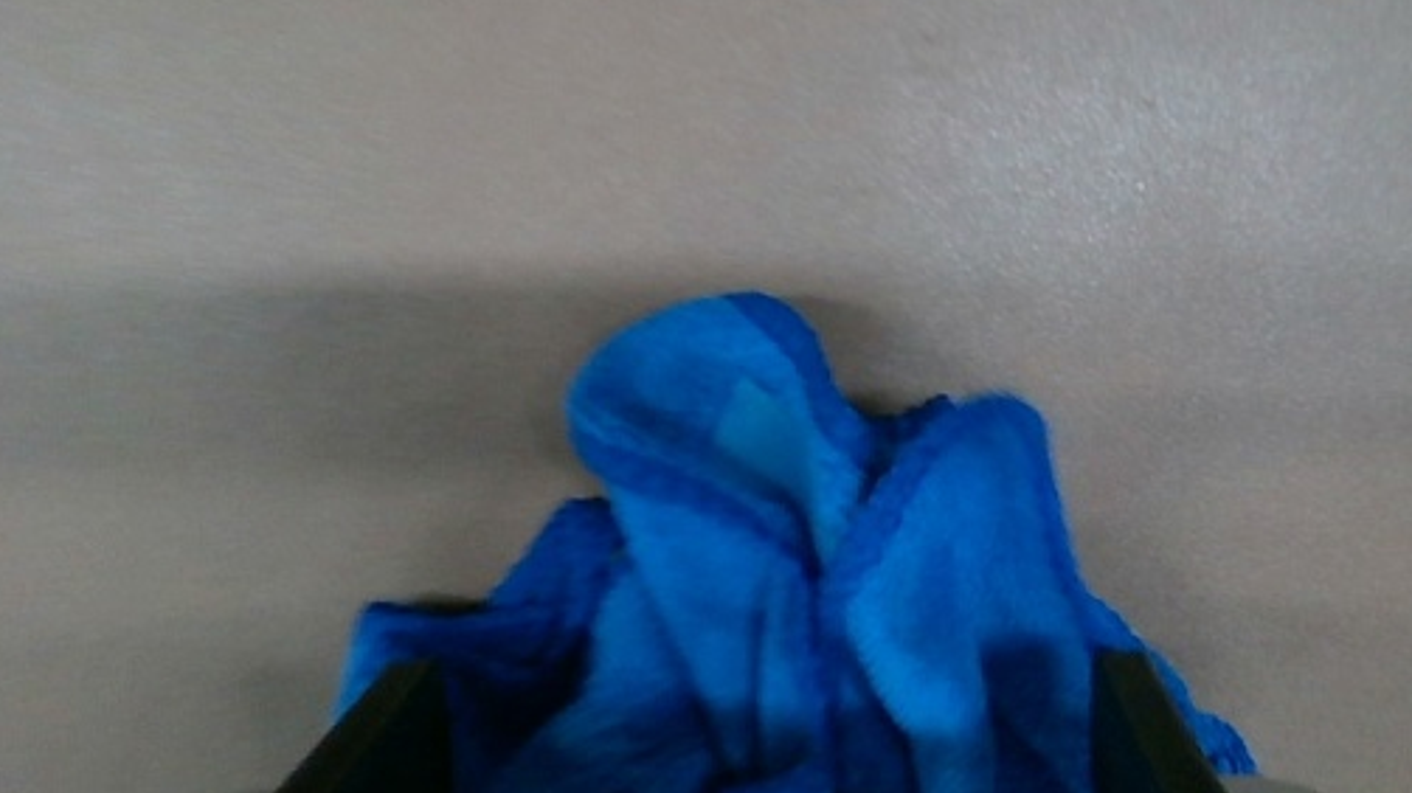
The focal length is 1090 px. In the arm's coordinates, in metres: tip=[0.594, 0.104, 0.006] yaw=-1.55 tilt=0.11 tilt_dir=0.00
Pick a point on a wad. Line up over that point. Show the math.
Wad: at (783, 558)
Going straight down, the gripper lands at: (770, 676)
Gap right in the picture ~ 0.003 m
Gap up in the picture ~ 0.024 m
Picture right, in the arm's axes = (cos(yaw), sin(yaw)) = (cos(-1.55), sin(-1.55)) = (0.021, -1.000)
Picture up, in the arm's axes = (-sin(yaw), cos(yaw)) = (1.000, 0.021)
Move = gap right * picture right + gap up * picture up = 0.003 * (0.021, -1.000) + 0.024 * (1.000, 0.021) = (0.024, -0.002) m
New position = tip + move = (0.594, 0.104) + (0.024, -0.002) = (0.618, 0.102) m
Distance to move = sqrt(0.024**2 + (-0.002)**2) = 0.024 m
Lined up to begin with (within 0.02 m)? 0.024 >= 0.02, so no
